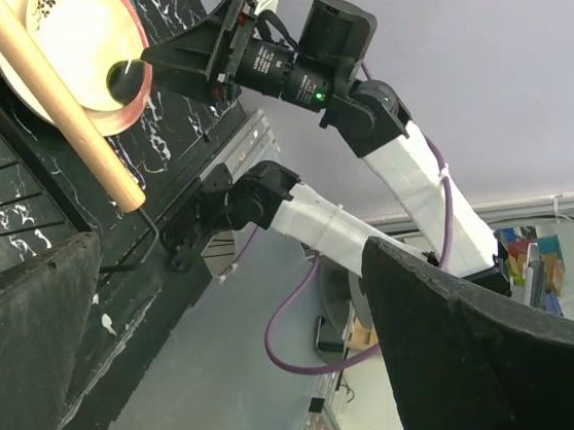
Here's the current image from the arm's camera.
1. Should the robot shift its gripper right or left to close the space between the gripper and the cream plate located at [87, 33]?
left
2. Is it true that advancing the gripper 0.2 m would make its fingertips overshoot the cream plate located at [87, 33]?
no
